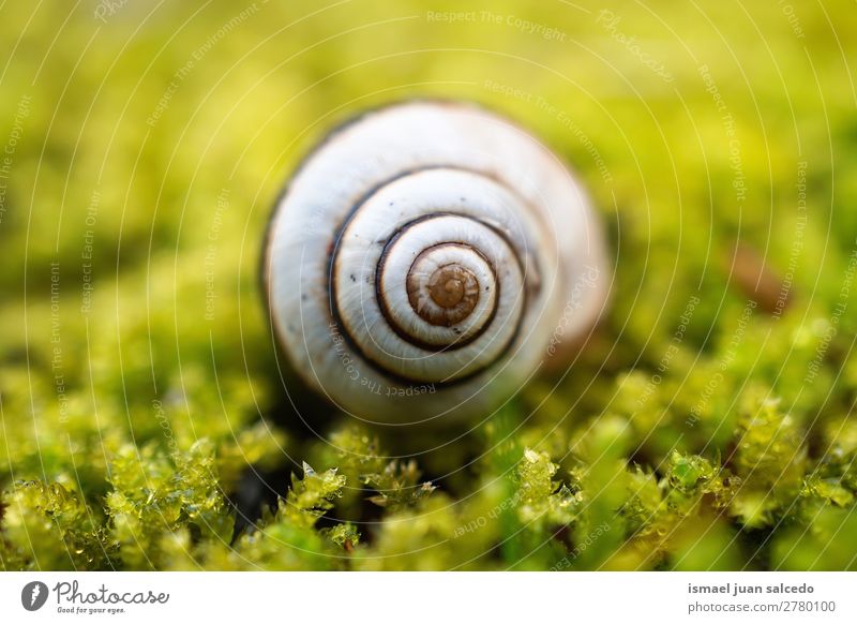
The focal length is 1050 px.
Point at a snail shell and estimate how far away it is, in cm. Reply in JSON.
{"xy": [431, 263], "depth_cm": 4.7}
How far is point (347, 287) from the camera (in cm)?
4.9
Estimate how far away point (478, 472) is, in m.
0.053
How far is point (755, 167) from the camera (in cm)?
6.6
